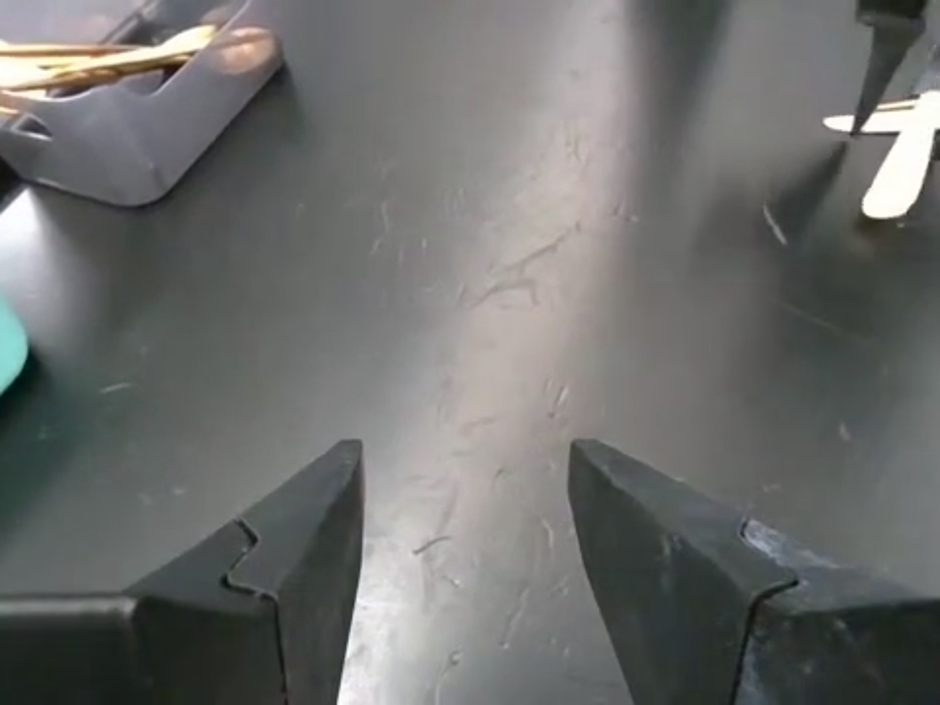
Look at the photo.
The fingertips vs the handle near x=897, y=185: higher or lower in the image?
The fingertips are lower in the image.
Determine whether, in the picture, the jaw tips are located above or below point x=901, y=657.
The jaw tips appear above point x=901, y=657 in the picture.
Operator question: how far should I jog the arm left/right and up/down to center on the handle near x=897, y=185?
24.9 centimeters to the right and 2.8 centimeters up should do it.
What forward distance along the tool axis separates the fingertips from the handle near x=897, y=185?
About 25.1 centimeters along the axis.
